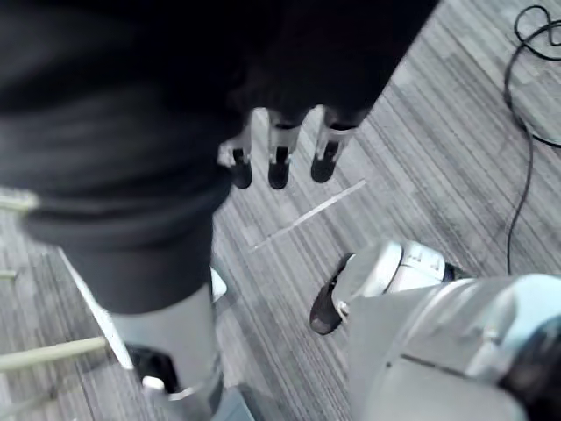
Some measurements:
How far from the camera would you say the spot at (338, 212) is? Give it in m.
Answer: 0.610 metres.
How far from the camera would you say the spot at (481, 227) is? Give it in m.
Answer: 0.534 metres.
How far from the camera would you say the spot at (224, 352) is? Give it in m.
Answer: 0.642 metres.
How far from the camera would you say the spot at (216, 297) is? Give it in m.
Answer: 0.661 metres.
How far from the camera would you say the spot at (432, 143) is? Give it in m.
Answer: 0.576 metres.
